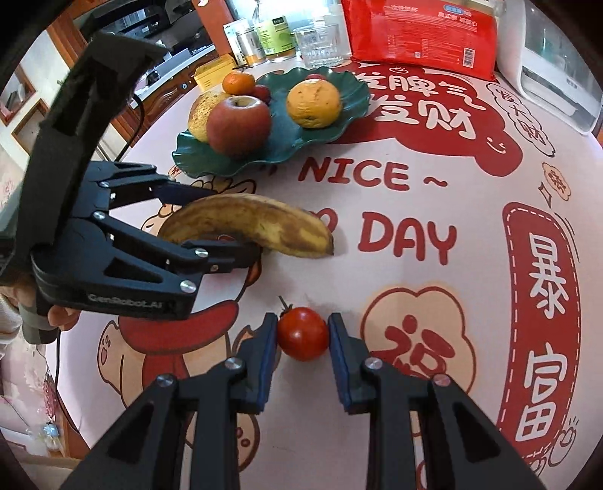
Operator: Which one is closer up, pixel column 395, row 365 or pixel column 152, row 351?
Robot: pixel column 395, row 365
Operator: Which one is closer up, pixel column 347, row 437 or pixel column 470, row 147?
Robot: pixel column 347, row 437
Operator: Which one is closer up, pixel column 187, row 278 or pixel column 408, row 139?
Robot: pixel column 187, row 278
